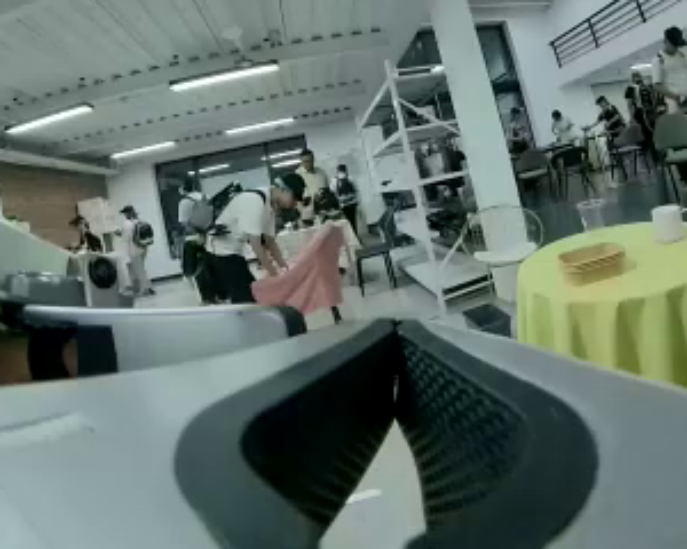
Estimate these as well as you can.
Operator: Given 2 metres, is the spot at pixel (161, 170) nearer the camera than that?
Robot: no
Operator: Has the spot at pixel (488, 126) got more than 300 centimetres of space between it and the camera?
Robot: no
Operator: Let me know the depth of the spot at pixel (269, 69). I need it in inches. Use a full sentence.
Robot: From the lens, the spot at pixel (269, 69) is about 124 inches away.
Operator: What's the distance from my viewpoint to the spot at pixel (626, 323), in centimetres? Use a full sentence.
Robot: The spot at pixel (626, 323) appears at a camera distance of 64 centimetres.
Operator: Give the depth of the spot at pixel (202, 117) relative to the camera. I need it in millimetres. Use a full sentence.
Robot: In camera coordinates, the spot at pixel (202, 117) has a depth of 4688 millimetres.
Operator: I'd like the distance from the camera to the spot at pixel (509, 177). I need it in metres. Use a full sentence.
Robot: The camera is separated from the spot at pixel (509, 177) by 2.21 metres.
